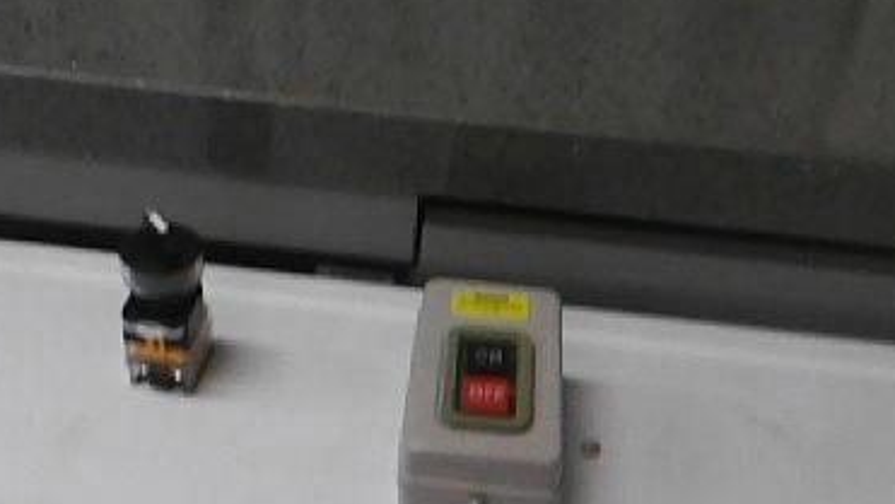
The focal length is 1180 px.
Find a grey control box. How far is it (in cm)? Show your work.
Position in the image: (483, 442)
Edges: (405, 410), (561, 421)
Apparent size = √((561 − 405)² + (421 − 410)²) = 156 px
Physical size ≈ 5.6 cm
Depth = focal length × physical size ÷ apparent size = 1180 × 5.6 ÷ 156 = 42.4 cm
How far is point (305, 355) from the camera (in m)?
0.53
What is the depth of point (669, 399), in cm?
51.4
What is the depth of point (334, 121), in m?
0.52
